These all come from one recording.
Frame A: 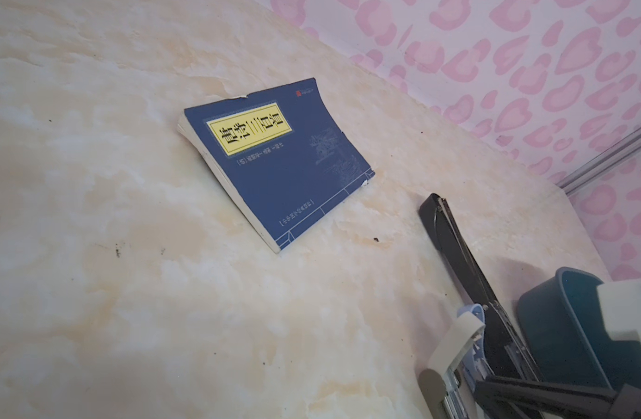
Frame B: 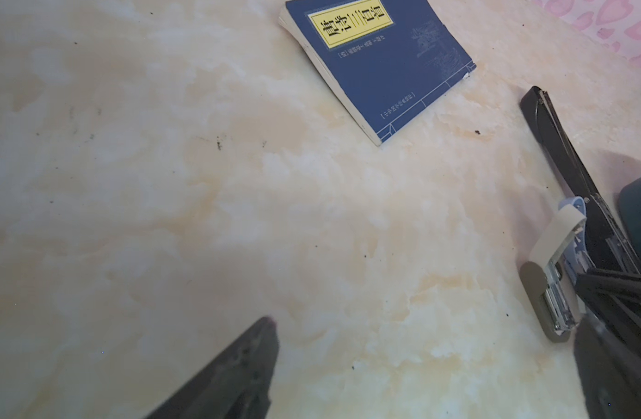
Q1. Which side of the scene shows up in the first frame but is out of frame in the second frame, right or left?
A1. right

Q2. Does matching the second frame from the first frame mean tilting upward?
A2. no

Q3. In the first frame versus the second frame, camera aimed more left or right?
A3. right

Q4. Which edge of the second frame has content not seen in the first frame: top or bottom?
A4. bottom

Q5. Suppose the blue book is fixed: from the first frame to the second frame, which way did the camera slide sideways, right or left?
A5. left

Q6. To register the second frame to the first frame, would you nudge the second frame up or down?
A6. down

